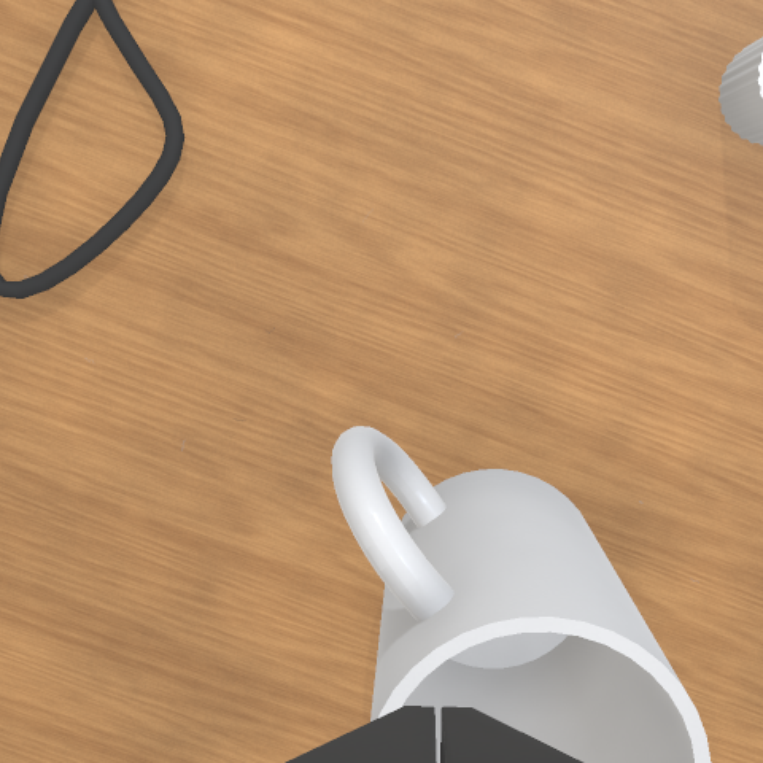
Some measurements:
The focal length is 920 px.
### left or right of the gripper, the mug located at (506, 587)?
right

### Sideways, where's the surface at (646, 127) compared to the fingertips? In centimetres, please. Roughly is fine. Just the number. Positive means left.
-6

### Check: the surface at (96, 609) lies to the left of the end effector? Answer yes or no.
Yes.

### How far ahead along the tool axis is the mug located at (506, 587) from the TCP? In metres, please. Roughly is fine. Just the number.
0.04

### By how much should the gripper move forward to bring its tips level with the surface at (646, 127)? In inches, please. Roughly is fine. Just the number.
6

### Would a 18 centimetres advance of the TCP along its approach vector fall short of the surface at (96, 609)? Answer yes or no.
No.

